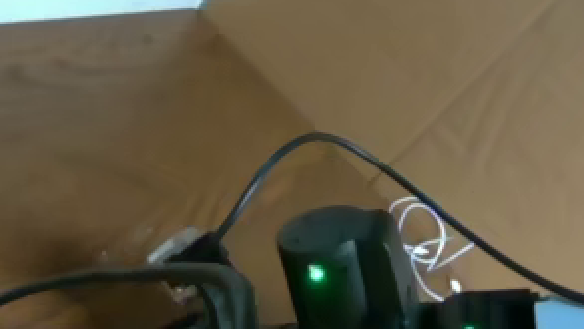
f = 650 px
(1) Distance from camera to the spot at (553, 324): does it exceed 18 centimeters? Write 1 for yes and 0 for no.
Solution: 1
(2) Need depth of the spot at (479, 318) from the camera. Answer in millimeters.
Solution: 385 millimeters
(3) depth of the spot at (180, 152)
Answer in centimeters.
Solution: 77.4 centimeters
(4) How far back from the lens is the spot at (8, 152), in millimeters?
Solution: 601 millimeters
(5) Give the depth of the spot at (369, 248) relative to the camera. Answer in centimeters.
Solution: 35.5 centimeters
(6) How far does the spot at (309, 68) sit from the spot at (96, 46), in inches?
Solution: 13.8 inches
